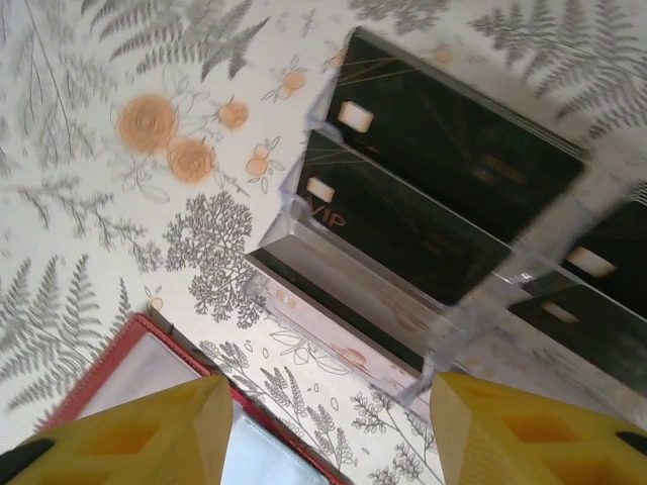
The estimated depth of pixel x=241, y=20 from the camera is 262 mm.
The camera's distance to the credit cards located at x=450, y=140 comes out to 136 mm.
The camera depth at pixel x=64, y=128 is 258 mm.
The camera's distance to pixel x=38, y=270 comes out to 244 mm.
